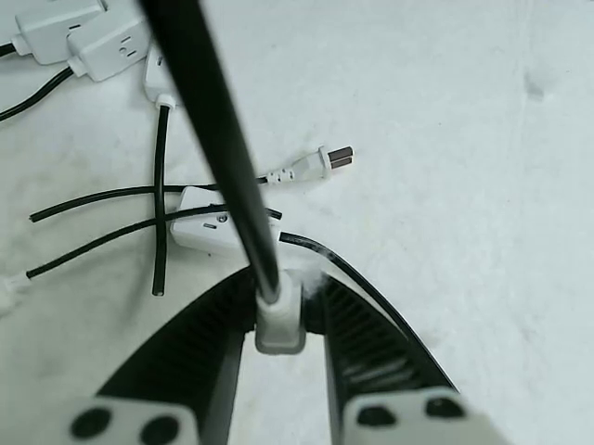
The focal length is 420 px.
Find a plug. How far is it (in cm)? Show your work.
Location: (278, 324)
Opposite edges: (256, 312), (301, 312)
Size in the image = 301 − 256 = 45 px
Real size ≈ 1.2 cm
Depth = focal length × real size / size in the image = 420 × 1.2 / 45 = 11.2 cm
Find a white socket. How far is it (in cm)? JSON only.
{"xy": [209, 230], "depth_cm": 21.3}
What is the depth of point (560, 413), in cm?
21.5
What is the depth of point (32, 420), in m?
0.190
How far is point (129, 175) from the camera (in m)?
0.241
